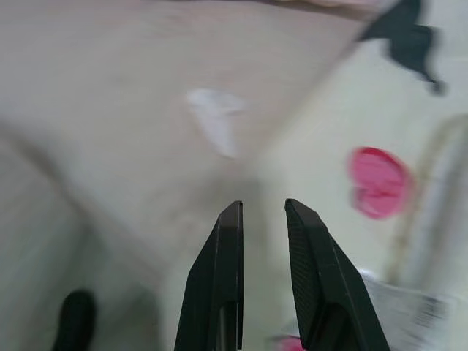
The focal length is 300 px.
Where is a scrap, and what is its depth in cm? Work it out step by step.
Location: (214, 117)
Endpoints: (209, 142), (217, 90)
Size in pixels = √((217 − 209)² + (142 − 90)²) = 53 px
Physical size ≈ 6.0 cm
Distance = focal length × physical size / size in pixels = 300 × 6.0 / 53 = 34.0 cm
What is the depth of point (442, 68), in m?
0.264
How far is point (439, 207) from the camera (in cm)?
23.1
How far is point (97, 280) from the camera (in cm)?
53.9
